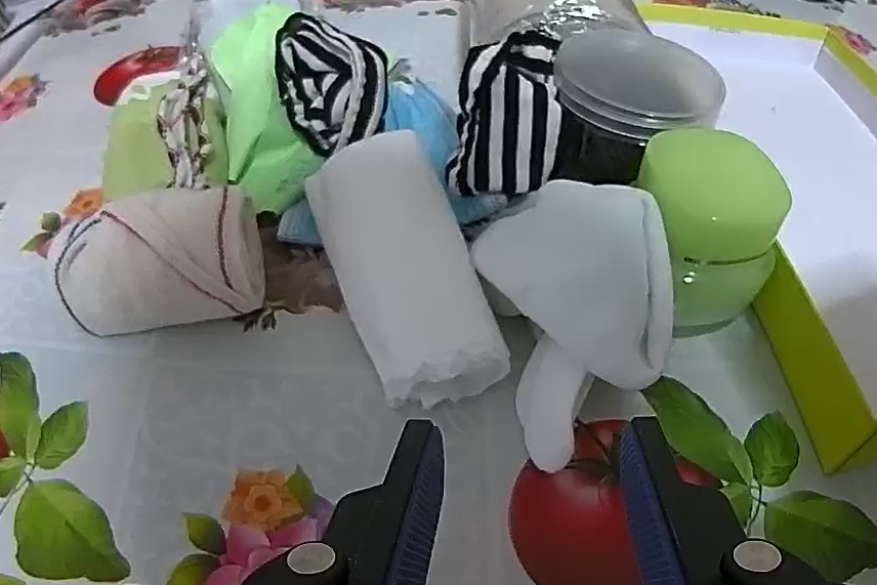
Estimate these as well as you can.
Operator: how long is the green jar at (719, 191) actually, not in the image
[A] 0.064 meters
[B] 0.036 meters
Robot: A
